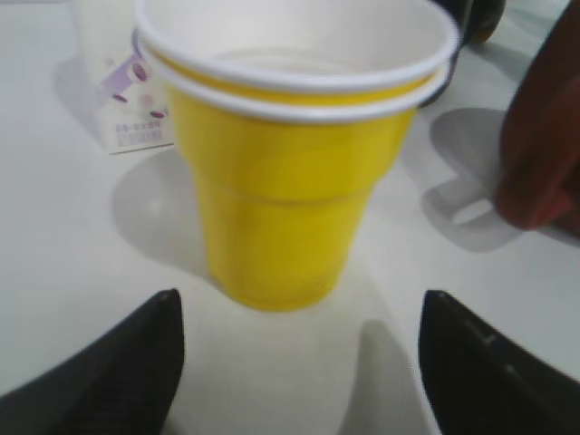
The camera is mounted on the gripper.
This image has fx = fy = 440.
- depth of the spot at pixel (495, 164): 0.208 metres.
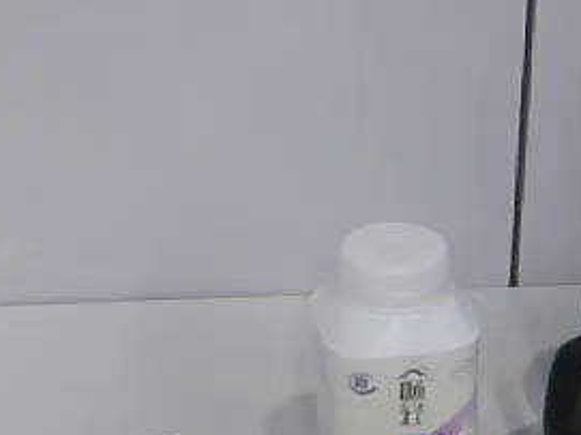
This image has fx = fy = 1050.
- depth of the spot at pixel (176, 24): 0.564 metres.
